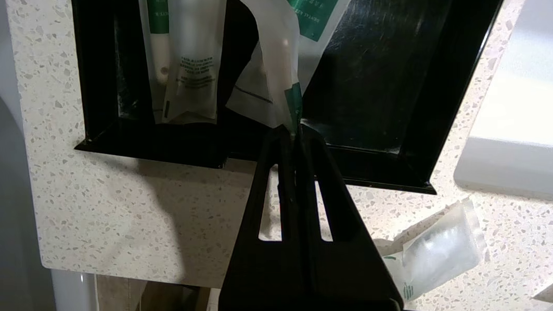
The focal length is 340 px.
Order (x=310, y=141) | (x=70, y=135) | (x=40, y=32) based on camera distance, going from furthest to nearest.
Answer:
(x=70, y=135) > (x=40, y=32) > (x=310, y=141)

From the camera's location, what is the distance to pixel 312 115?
227mm

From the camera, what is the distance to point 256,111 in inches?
8.42

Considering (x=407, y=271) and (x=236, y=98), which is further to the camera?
(x=407, y=271)

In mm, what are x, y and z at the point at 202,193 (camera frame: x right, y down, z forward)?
(-57, 29, 257)

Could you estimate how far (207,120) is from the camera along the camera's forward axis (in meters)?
0.21

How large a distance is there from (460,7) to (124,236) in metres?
0.28

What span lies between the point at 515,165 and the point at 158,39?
0.877 ft

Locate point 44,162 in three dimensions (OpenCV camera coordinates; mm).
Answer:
(-172, 5, 243)

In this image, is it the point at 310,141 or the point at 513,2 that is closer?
the point at 310,141

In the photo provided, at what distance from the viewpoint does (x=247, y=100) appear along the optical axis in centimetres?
21.0

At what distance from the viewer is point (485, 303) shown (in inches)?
12.32

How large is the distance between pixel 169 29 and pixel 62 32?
0.08 meters

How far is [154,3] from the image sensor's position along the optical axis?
0.589 ft

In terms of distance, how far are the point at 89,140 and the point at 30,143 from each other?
0.09m

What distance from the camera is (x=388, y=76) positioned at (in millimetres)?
215

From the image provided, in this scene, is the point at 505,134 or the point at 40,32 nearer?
the point at 40,32

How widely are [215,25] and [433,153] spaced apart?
14.5 cm

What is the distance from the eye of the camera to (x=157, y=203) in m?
0.26

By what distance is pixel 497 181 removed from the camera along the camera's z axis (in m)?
0.27

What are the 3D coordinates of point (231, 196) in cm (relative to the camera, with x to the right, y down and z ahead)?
(-3.5, 3.1, 25.9)

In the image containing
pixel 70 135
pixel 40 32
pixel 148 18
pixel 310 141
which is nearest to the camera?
pixel 310 141

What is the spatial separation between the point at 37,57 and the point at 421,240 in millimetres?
300
